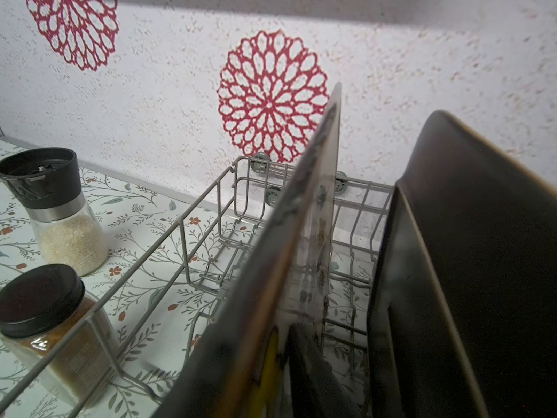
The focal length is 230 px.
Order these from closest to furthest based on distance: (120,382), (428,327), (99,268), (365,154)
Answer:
(428,327) < (120,382) < (99,268) < (365,154)

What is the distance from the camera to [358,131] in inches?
12.84

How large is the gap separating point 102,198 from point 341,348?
16.47 inches

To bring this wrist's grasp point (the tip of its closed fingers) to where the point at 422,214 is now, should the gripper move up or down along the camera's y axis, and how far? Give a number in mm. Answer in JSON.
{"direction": "up", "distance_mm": 46}

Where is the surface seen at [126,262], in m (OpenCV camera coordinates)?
(-0.196, 0.064, 0.283)

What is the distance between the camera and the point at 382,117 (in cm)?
31.0

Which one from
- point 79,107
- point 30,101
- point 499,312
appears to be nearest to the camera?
point 499,312

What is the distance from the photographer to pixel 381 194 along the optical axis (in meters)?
0.352

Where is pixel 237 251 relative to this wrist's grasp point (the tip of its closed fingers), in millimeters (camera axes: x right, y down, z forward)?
(-48, 7, 230)

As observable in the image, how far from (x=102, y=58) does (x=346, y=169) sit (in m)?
0.449

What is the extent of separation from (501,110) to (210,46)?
361 millimetres

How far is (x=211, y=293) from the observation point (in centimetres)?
26.6

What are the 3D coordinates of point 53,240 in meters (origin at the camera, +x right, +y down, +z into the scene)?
(-0.239, 0.031, 0.226)

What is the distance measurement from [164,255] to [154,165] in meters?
0.230

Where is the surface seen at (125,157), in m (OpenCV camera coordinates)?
(-0.329, -0.103, 0.467)

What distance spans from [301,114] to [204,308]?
0.268m

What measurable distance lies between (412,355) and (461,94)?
282mm

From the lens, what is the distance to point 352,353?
0.242 metres

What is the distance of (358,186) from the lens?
0.356 metres

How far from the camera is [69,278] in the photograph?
5.53 inches

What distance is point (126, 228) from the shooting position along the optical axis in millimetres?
330

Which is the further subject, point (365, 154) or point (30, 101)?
point (30, 101)

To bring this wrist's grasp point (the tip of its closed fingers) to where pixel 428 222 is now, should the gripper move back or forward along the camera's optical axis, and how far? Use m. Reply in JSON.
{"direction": "forward", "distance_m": 0.019}

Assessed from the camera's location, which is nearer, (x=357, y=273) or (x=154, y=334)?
(x=154, y=334)

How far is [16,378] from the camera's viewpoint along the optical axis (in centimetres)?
17.8

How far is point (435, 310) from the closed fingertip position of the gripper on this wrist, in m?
0.072

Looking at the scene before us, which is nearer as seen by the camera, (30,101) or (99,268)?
(99,268)
